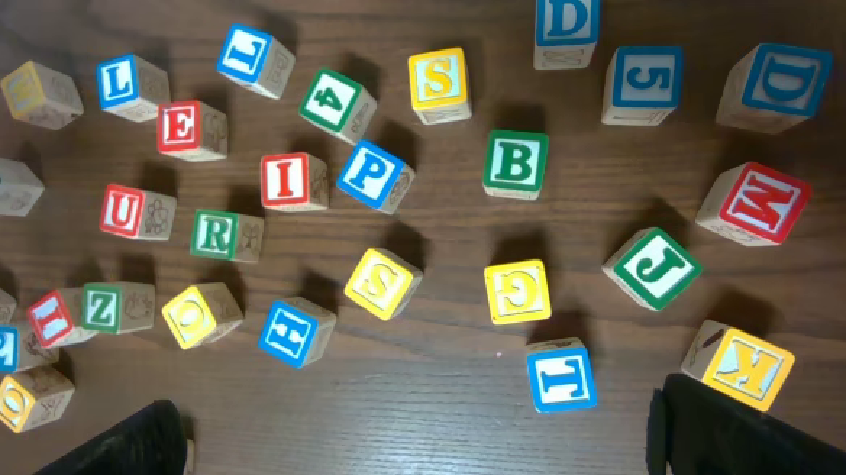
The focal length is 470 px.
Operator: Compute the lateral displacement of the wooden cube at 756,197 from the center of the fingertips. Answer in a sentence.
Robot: The left/right displacement of the wooden cube at 756,197 relative to the tool tip is 16.0 centimetres to the right.
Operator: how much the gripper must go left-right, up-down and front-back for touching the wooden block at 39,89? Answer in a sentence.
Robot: To bring the fingertips to the wooden block at 39,89, the gripper must move 24.7 centimetres to the left, 4.5 centimetres up and 25.6 centimetres forward.
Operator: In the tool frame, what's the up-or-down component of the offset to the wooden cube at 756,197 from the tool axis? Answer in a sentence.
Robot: For the arm to point straight at the wooden cube at 756,197, its up/down shift in the gripper's own frame is 0.8 centimetres up.
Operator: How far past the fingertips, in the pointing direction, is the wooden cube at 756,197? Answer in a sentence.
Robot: Looking down the gripper's axis, the fingertips are behind the wooden cube at 756,197 by 13.6 centimetres.
